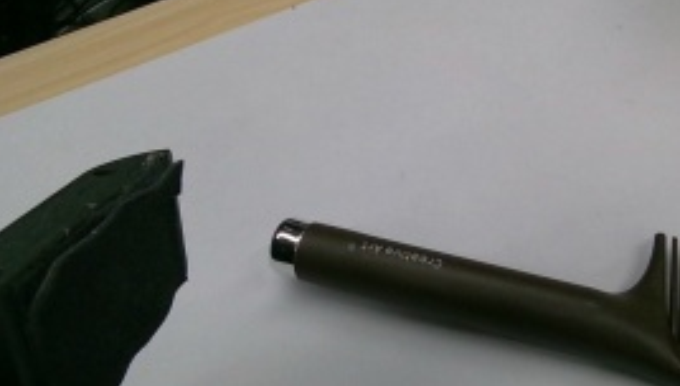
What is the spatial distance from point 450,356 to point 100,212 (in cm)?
11.2

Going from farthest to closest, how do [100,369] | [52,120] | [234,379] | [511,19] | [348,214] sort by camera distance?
[52,120]
[511,19]
[348,214]
[234,379]
[100,369]

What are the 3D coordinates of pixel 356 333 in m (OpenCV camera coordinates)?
(0.006, 0.042, 0.169)

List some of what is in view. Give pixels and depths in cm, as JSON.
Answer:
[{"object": "comb", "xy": [445, 275], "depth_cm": 15.7}]

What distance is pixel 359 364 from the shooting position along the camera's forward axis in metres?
0.164

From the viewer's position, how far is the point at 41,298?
0.217ft

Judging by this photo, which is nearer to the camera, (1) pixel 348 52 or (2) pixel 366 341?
(2) pixel 366 341

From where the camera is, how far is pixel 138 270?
0.084m

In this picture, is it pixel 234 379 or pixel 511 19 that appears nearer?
pixel 234 379

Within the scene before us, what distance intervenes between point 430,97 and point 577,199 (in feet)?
0.249

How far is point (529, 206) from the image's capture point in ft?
0.597

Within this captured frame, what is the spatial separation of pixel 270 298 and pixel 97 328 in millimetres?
110

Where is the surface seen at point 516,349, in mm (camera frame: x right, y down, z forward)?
(51, 45, 155)

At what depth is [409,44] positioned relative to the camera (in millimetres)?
249

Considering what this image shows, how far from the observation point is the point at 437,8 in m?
0.263

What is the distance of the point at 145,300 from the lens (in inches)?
3.40

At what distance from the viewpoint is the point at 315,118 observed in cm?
23.3

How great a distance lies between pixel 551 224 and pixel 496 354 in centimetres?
4.8
